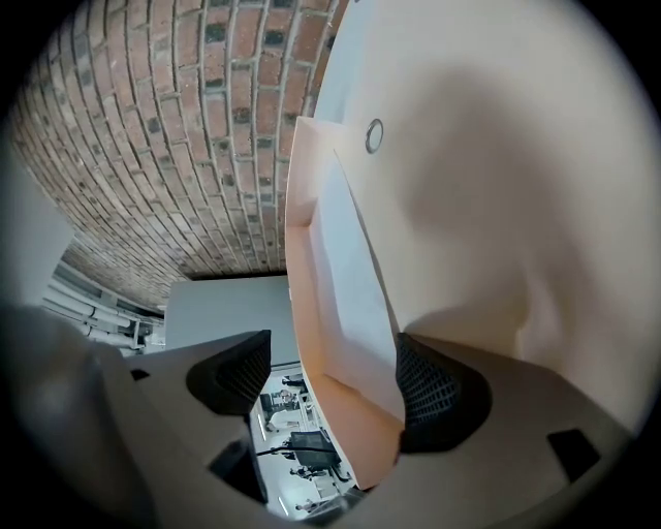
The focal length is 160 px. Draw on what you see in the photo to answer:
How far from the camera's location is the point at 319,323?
24.5 cm

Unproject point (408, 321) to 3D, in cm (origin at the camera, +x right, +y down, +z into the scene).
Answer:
(4.5, 3.6, 8.4)

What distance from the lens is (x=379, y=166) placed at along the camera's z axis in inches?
4.07

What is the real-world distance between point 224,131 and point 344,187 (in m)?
0.358

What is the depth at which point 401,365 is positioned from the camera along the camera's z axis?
0.071m

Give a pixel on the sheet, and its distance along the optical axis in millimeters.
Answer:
[351,279], 163 millimeters

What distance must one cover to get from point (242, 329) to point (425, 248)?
0.860m

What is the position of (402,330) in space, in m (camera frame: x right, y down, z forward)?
(0.049, 0.048, 0.100)

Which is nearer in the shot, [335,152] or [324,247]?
[335,152]

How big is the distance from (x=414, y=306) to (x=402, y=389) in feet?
0.155

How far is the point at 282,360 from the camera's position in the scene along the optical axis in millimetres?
670

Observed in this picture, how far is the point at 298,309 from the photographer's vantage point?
23.8cm

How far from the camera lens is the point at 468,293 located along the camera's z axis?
2.10 inches

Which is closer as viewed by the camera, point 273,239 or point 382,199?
point 382,199

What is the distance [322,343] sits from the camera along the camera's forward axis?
0.764ft

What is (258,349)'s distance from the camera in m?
0.068

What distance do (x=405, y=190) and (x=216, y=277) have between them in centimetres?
112.4

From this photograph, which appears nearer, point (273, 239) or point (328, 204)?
point (328, 204)
